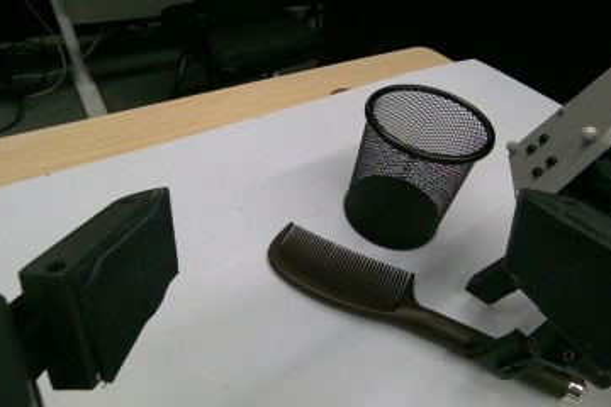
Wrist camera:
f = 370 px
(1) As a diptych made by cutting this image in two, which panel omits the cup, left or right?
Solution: left
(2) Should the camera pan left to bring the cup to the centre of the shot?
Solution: no
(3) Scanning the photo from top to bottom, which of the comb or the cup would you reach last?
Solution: the comb
